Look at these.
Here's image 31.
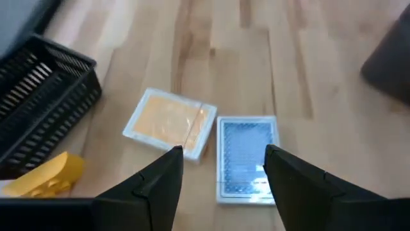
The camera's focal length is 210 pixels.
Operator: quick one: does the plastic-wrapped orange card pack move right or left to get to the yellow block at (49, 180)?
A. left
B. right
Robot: A
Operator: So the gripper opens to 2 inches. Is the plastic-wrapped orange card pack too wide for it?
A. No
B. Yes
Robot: B
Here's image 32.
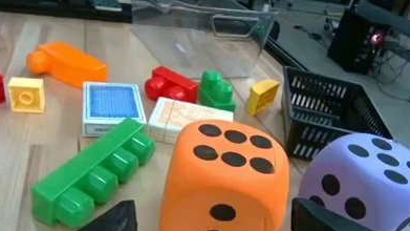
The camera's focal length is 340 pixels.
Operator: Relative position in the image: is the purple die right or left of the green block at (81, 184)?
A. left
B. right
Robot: B
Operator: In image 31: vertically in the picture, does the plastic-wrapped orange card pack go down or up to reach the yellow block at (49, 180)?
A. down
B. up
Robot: A
